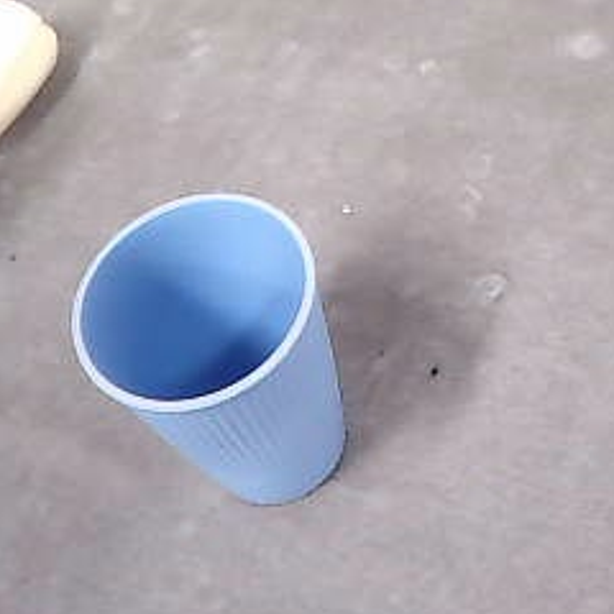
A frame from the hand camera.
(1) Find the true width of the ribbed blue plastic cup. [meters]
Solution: 0.076
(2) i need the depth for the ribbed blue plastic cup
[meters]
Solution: 0.435
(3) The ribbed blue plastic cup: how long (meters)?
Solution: 0.106
